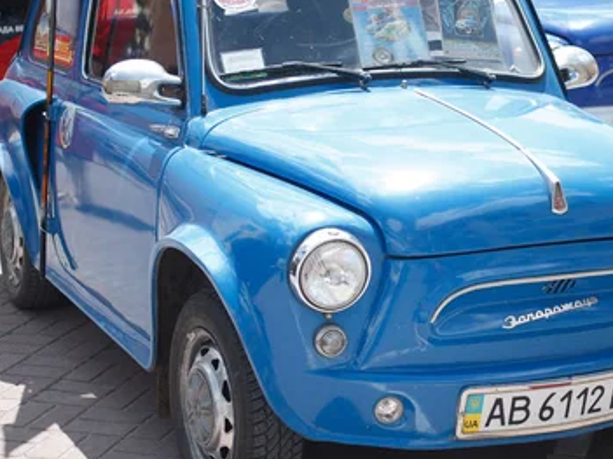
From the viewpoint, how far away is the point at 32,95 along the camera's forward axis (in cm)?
635

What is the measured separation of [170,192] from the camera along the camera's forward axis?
15.2ft

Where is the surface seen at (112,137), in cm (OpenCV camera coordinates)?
(-73, -35, 525)

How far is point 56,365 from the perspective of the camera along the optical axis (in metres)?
6.06

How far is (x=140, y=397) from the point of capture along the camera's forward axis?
5634mm

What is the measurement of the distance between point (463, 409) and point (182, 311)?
3.37 ft

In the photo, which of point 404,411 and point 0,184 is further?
point 0,184

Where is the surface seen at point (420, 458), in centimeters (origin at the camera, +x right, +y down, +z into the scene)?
(41, 82, 493)

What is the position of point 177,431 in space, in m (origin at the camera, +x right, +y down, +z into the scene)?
(-0.43, 0.68, 4.66)

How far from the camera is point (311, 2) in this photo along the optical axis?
16.5 feet

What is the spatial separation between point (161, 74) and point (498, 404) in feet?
5.58

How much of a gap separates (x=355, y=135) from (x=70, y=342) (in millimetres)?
2391

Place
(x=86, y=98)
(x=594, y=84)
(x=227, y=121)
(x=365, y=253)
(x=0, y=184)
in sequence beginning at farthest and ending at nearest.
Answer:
(x=594, y=84) > (x=0, y=184) > (x=86, y=98) > (x=227, y=121) > (x=365, y=253)

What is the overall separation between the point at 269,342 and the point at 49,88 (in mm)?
2362

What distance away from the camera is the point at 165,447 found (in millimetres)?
5073

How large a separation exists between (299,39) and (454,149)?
0.90m

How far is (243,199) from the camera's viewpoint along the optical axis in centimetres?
420

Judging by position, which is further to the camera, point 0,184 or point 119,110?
point 0,184

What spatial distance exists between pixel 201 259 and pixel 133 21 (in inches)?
62.2

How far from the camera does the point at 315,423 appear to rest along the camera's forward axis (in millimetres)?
3975

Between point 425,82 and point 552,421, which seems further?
point 425,82

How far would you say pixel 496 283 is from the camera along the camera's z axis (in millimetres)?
4026

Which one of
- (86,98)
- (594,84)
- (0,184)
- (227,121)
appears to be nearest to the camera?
(227,121)
